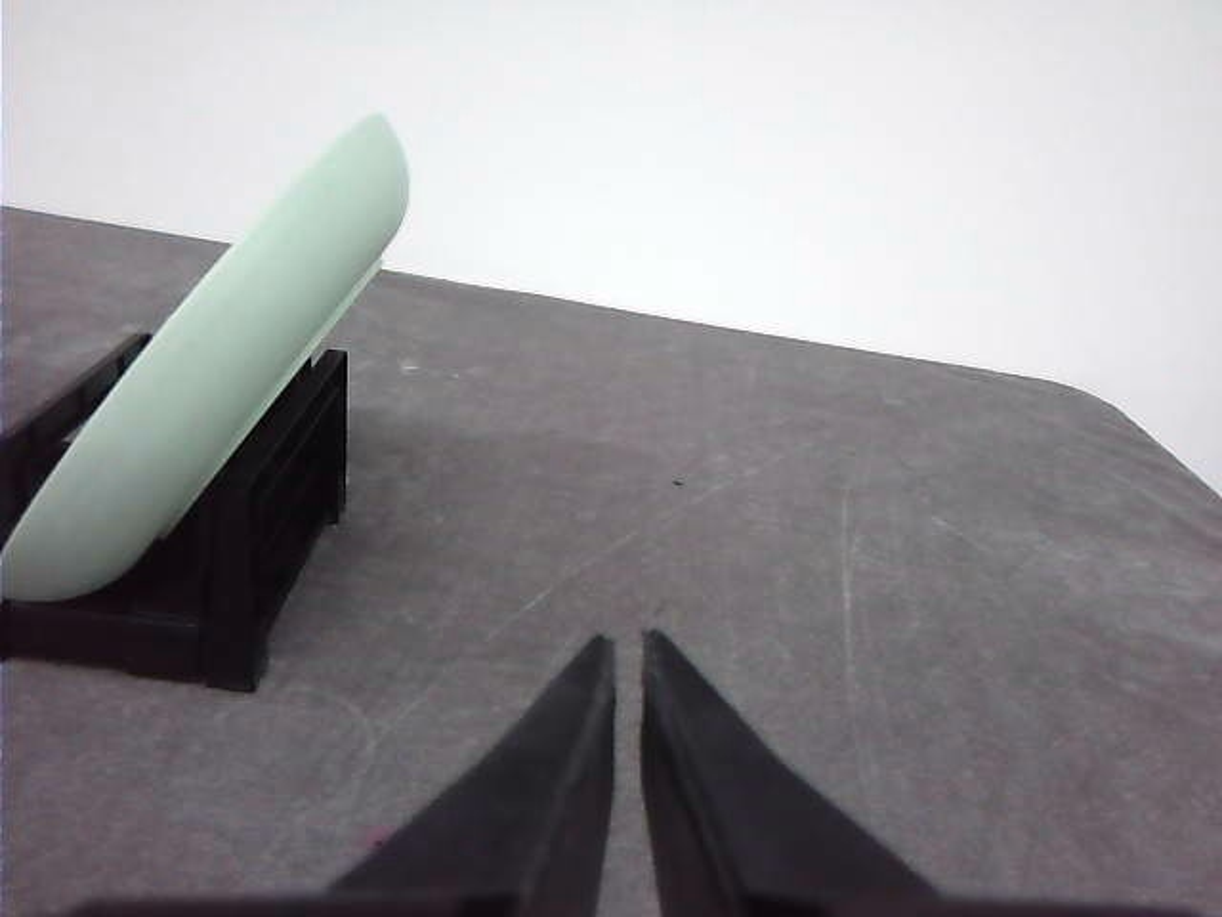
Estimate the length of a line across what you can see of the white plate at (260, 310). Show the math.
Real span ≈ 17.0 cm
Edge pixels: (30, 598), (396, 140)
Apparent span = √((396 - 30)² + (598 - 140)²) = 586 px
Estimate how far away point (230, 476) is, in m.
0.258
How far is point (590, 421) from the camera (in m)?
0.522
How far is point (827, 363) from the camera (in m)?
0.697
